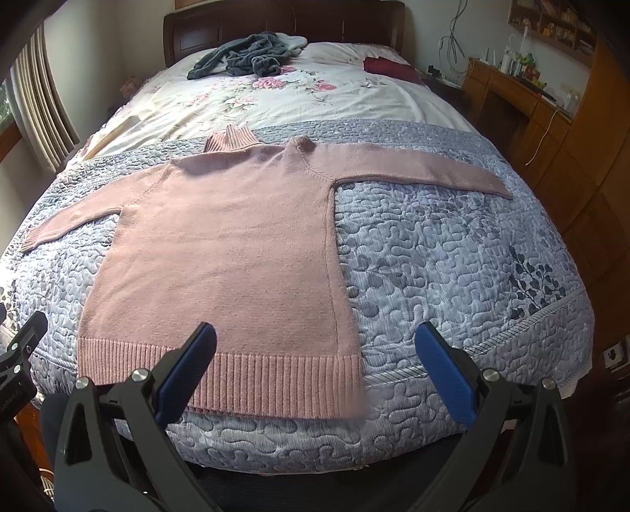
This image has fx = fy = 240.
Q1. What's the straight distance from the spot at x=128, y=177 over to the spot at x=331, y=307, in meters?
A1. roughly 0.609 m

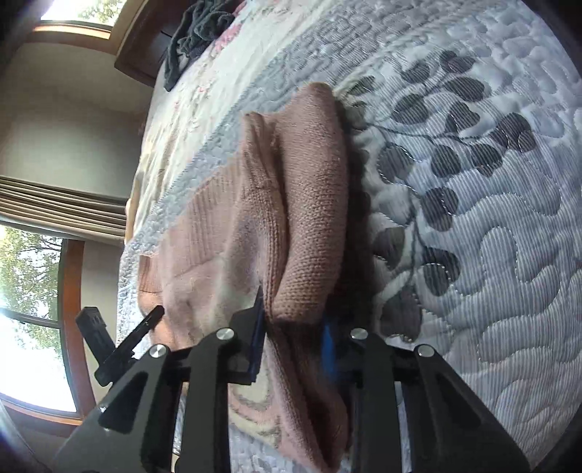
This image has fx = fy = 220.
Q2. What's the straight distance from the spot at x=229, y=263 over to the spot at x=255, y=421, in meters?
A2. roughly 0.142 m

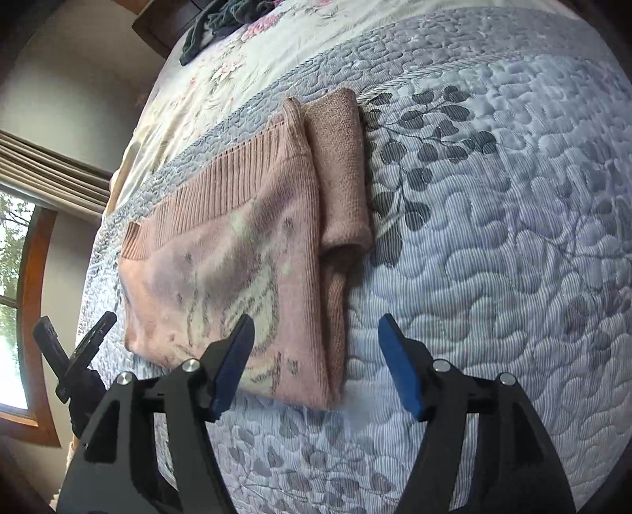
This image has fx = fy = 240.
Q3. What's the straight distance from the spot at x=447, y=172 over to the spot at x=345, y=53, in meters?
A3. roughly 0.246 m

